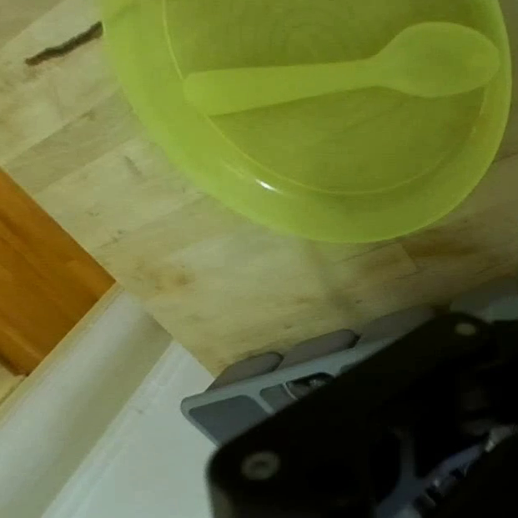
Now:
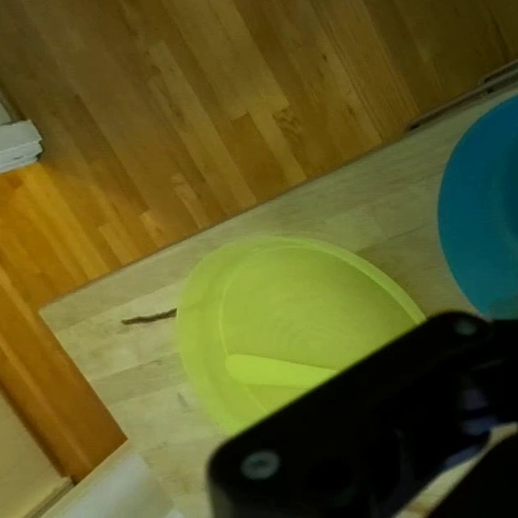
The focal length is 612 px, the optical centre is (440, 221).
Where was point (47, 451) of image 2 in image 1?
out of view
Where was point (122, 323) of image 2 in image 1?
[26, 64]
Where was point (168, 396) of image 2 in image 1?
[113, 164]
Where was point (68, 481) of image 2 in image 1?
[20, 377]
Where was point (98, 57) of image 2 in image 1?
out of view
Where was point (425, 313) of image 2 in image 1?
out of view
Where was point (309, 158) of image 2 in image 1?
out of view
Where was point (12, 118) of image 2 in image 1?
out of view
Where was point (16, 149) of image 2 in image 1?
out of view
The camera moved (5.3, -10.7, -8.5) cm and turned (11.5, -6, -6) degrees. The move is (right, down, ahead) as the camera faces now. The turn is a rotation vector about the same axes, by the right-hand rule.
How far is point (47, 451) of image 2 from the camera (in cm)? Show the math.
Same point in image 1: out of view, so can't triangulate
Estimated depth: about 231.3 cm
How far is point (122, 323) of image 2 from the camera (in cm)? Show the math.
Same point in image 1: (26, 64)
Lens distortion: small
With the camera's turn undone = (26, 64) rotated by (-11.5, 6, 6) degrees = (136, 160)
Disparity in y = 160 - 323 = -163 px
Pixels from centre = 160 - 221 = -61 px
Depth = (focal length * move down - pixels from centre * move ahead) / disparity = (612 * (-10.7) - (-61) * (-8.5)) / (-163) = (-6548.4 - 518.5) / (-163) = -7066.9 / (-163) = 43.4 cm
